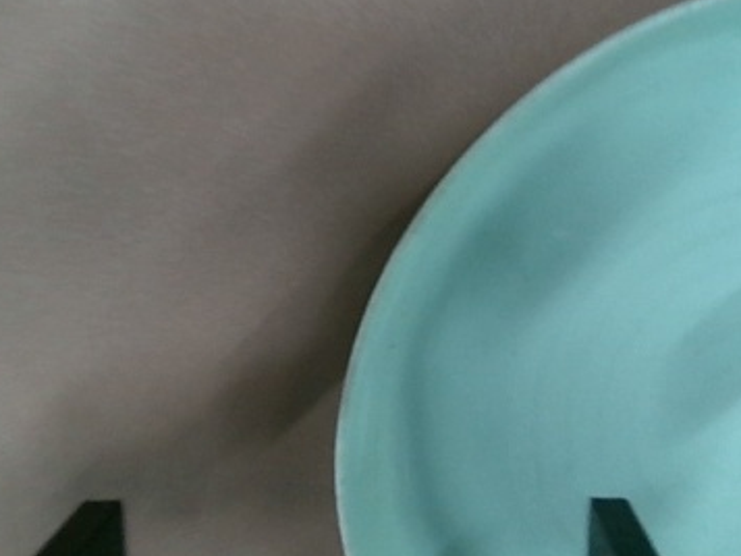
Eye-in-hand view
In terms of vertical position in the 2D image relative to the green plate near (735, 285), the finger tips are further down.
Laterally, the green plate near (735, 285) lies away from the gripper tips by 3.0 inches to the right.
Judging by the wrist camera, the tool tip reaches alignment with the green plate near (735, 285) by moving up.
